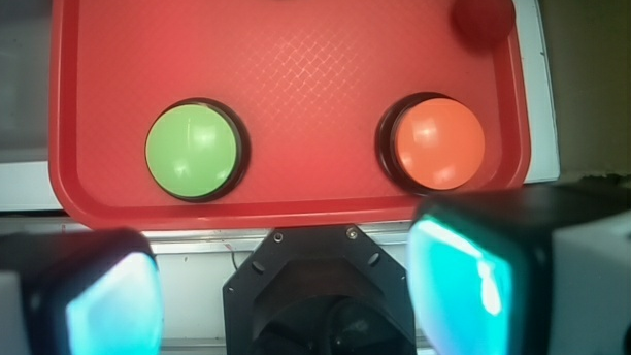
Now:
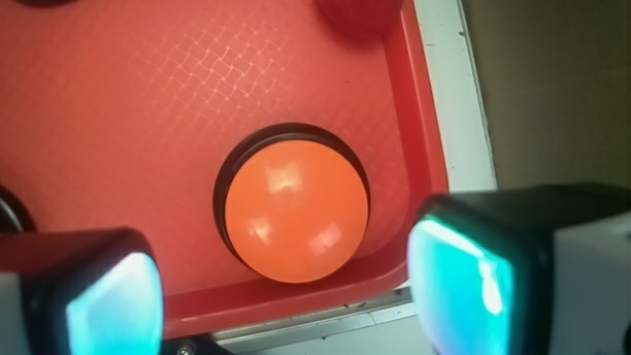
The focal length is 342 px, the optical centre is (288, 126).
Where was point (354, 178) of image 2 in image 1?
[478, 130]
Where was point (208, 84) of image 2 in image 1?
[379, 61]
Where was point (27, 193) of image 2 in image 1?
[251, 115]
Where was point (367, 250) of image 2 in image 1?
[470, 188]
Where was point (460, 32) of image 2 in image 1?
[541, 52]
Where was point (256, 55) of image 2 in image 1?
[411, 47]
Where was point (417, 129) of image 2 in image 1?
[512, 108]
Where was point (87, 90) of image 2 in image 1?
[300, 54]
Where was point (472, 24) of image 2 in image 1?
[550, 47]
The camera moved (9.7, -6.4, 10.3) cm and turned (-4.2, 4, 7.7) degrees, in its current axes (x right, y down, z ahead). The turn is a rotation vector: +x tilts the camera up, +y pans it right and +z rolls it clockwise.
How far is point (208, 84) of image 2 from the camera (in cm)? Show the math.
Match in image 1: (379, 61)
Lens distortion: small
Without the rotation = (379, 61) rotated by (4.2, -4, -7.7) degrees = (344, 26)
Disparity in x = 344 - 208 = 136 px
Pixels from centre = 344 - 288 = 56 px
Depth = (focal length * move right - pixels from centre * move ahead) / disparity = (342 * 9.7 - 56 * 10.3) / 136 = (3317.4 - 576.8) / 136 = 2740.6 / 136 = 20.2 cm
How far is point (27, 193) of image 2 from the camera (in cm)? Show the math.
Match in image 1: (251, 115)
Lens distortion: too large to triangulate
Estimated depth ~ 18.8 cm
